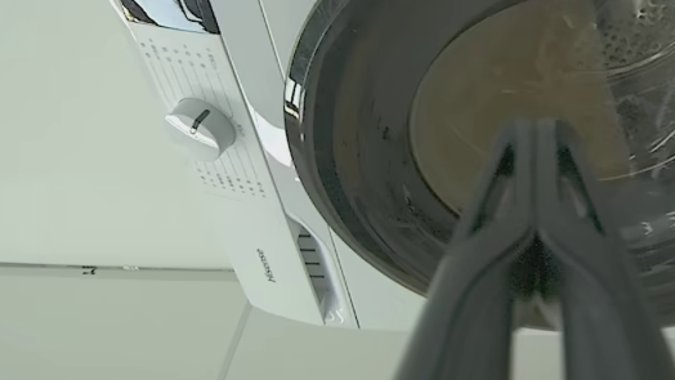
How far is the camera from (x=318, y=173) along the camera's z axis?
1.781ft

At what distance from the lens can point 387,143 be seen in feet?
1.740

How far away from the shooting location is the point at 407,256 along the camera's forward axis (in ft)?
2.012

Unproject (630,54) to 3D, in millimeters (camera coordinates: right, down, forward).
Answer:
(223, -103, 453)

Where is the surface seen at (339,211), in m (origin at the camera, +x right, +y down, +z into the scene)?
(0.002, 0.018, 0.577)

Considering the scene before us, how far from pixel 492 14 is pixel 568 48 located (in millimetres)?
84

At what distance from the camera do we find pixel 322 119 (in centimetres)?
49.7

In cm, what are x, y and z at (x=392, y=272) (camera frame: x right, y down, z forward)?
(5.2, 7.9, 63.3)

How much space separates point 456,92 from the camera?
503 mm

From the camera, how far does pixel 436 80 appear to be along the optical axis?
0.488 m

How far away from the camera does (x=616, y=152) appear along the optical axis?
527mm

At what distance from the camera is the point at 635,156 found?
0.525 metres

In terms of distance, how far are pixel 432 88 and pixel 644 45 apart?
0.170 meters

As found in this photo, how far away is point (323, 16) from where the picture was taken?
413mm
